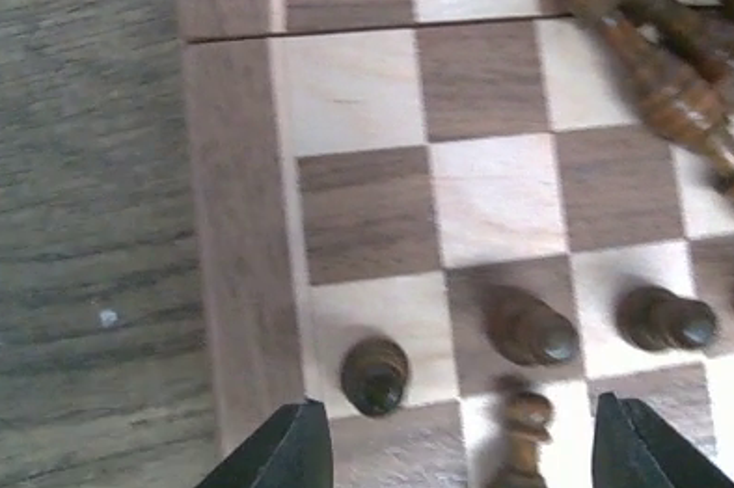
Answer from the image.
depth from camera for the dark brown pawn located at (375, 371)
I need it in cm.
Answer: Close to 14.1 centimeters.
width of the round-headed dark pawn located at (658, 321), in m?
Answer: I'd put it at 0.013 meters.
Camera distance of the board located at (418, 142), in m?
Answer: It's roughly 0.173 meters from the lens.
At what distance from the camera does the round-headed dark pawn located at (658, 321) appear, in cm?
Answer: Depth: 15.5 centimeters.
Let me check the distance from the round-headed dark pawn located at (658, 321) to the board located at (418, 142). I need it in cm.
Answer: I'd say 6.7 centimeters.
